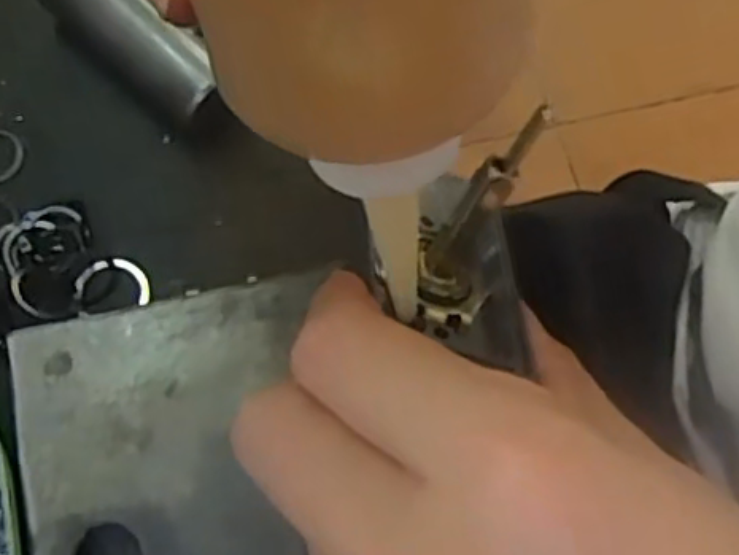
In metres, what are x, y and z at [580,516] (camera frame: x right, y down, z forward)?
(0.034, 0.038, 0.153)

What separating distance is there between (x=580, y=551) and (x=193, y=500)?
0.155m

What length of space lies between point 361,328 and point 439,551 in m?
0.045

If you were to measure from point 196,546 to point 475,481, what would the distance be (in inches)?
5.70

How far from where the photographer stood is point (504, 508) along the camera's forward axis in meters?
0.154

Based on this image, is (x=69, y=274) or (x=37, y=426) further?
(x=69, y=274)

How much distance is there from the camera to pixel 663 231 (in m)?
0.459

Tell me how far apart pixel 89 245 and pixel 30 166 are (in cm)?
3.9

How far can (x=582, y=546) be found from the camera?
0.501ft

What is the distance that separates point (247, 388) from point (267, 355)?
0.041 feet

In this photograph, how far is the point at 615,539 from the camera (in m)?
0.153

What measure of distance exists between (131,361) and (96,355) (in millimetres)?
11

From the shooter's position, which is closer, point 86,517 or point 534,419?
point 534,419

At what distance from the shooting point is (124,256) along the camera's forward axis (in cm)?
32.4

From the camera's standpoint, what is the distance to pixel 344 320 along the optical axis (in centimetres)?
18.3

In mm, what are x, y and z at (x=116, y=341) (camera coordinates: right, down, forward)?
(-79, 20, 296)

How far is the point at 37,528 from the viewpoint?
0.909 feet

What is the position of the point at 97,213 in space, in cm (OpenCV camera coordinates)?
(-9.5, -2.2, 32.7)

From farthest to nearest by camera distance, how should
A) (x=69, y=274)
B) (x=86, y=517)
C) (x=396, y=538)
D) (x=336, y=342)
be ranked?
(x=69, y=274) → (x=86, y=517) → (x=336, y=342) → (x=396, y=538)

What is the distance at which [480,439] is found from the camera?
0.158 meters

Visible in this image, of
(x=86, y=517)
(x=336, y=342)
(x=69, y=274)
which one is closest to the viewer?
(x=336, y=342)

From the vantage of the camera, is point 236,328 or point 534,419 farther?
point 236,328

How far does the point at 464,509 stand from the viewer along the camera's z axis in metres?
0.156
